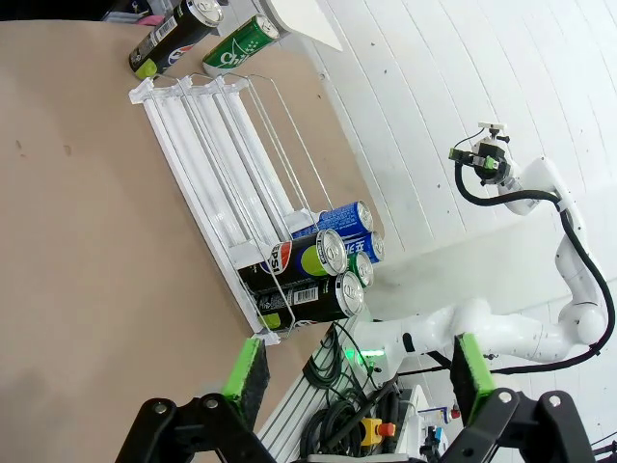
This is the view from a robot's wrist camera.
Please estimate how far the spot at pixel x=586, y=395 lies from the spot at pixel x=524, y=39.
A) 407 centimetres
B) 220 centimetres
B

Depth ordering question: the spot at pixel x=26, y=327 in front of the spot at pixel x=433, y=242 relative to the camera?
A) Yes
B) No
A

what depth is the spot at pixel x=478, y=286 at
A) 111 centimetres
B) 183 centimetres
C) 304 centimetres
B

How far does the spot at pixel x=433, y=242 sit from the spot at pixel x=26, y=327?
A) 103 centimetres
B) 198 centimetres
B

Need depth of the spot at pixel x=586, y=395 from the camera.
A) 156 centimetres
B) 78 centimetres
A

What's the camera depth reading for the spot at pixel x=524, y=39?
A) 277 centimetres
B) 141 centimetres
B

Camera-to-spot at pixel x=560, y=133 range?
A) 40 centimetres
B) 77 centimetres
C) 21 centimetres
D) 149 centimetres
D

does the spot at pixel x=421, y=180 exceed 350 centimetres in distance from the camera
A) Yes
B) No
B

